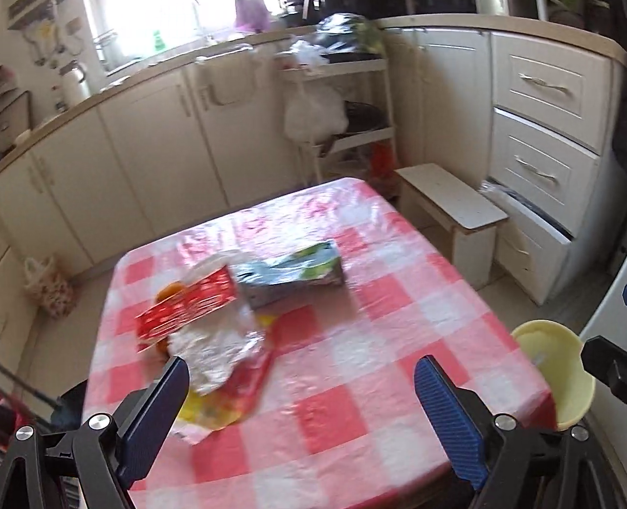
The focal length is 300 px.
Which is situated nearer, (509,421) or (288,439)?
(509,421)

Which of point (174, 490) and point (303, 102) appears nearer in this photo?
point (174, 490)

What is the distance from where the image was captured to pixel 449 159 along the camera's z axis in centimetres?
92.3

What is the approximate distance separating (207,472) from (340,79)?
1.236m

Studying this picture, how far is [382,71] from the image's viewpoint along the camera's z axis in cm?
95.6

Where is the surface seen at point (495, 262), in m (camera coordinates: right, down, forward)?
(0.608, 0.015, 0.876)

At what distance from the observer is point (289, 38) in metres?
0.948

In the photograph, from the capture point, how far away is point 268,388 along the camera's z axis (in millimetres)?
273

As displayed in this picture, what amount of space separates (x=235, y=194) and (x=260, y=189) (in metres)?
0.113

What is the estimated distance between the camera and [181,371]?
99 mm

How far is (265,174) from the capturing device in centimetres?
124.7

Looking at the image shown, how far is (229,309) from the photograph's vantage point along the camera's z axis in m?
0.331

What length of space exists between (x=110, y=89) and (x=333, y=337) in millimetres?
1174

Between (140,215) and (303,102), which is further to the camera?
(140,215)

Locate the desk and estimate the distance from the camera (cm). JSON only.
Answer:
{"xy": [351, 351], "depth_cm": 29.4}

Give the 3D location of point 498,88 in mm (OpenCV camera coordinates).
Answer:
(486, -445, 593)

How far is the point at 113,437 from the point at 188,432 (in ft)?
0.746

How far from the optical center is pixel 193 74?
91.8 centimetres
